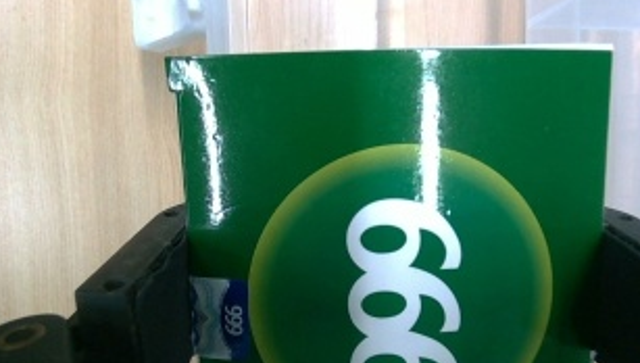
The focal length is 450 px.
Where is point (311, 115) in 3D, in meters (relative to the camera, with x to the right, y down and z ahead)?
(-0.001, -0.011, 0.078)

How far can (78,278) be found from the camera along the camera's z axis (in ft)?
0.851

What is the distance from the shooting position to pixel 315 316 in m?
0.081

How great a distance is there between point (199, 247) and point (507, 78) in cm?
6.1

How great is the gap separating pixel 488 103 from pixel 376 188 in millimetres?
24

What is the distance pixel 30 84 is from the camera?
253mm

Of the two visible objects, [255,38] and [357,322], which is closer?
[357,322]

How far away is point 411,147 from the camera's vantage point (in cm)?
7.6

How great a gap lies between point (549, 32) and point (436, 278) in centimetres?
25.8

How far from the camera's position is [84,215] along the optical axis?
259 millimetres

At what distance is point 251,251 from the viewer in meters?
0.081

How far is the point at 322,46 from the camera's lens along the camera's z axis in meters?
0.265

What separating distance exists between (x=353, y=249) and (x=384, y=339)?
1.7 cm

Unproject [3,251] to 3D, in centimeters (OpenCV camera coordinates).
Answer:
(-17.3, 3.8, 25.6)

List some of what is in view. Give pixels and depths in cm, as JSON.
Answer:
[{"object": "green box", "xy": [399, 291], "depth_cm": 7.9}]

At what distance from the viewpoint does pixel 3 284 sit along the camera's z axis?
25.7 cm

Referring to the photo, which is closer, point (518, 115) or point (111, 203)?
point (518, 115)
